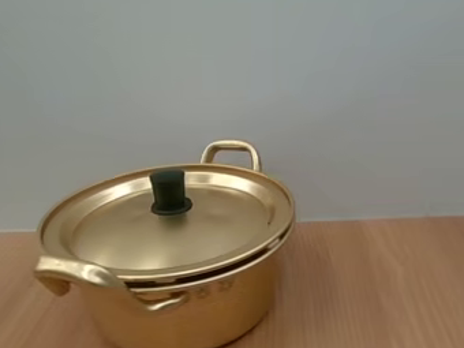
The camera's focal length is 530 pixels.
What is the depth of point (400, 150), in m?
0.472
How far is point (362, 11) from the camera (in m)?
0.413
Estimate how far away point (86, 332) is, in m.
0.365
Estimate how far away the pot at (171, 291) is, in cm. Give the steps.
Physical size: about 13.6 cm
Edge pixels: (81, 292), (295, 217)
Size in the image = sqrt((295 - 81)^2 + (292 - 217)^2) = 227 px
Depth = focal length * physical size / size in the image = 530 * 13.6 / 227 = 31.8 cm
